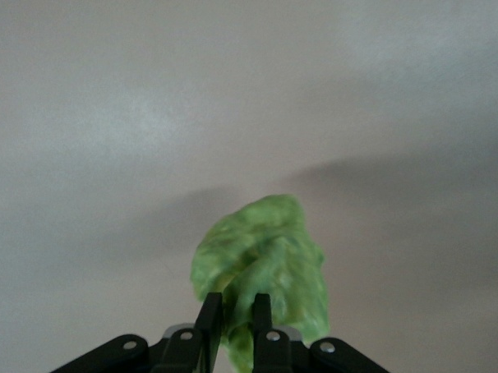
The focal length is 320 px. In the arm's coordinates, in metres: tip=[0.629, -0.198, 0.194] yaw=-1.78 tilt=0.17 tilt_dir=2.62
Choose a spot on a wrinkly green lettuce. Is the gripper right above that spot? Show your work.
Wrinkly green lettuce: at (259, 250)
Spot straight below the gripper: (237, 321)
Gap right in the picture ~ 0.011 m
Gap up in the picture ~ 0.030 m
Picture right, in the arm's axes = (cos(yaw), sin(yaw)) = (cos(-1.78), sin(-1.78)) = (-0.208, -0.978)
Picture up, in the arm's axes = (-sin(yaw), cos(yaw)) = (0.978, -0.208)
Move = gap right * picture right + gap up * picture up = 0.011 * (-0.208, -0.978) + 0.030 * (0.978, -0.208) = (0.027, -0.017) m
Target = tip + move = (0.629, -0.198) + (0.027, -0.017) = (0.656, -0.215) m
Distance to move = sqrt(0.027**2 + (-0.017)**2) = 0.032 m
Lined up (within 0.02 m)? 0.032 >= 0.02, so no
